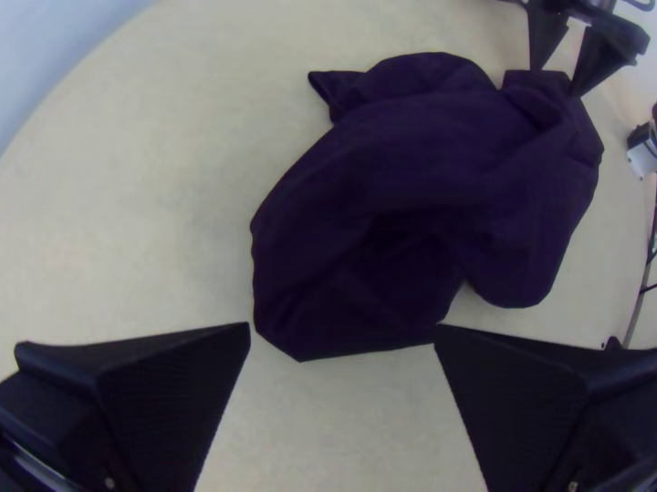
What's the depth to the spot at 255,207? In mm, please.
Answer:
244 millimetres
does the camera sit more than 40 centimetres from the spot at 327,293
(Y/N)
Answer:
N
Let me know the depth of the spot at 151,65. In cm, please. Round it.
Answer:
26 centimetres
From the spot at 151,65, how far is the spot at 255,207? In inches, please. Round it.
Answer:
9 inches
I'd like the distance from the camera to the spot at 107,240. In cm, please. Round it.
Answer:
23 centimetres
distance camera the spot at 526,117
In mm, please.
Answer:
198 millimetres
